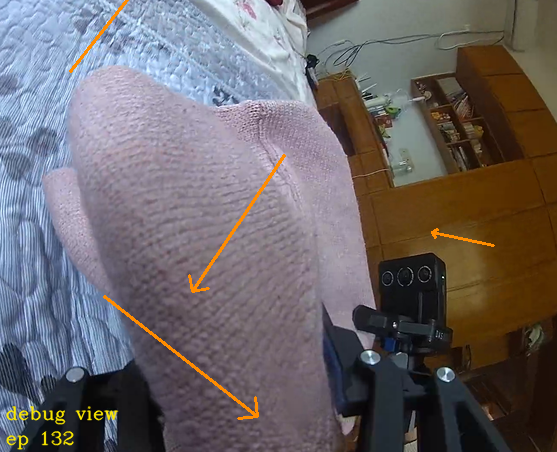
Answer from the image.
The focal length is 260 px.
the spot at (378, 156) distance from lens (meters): 1.8
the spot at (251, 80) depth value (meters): 0.4
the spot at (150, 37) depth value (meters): 0.2
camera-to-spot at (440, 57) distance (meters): 1.8
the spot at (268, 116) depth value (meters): 0.1
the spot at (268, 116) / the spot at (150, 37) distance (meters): 0.2
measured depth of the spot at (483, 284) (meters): 1.3
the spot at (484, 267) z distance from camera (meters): 1.3
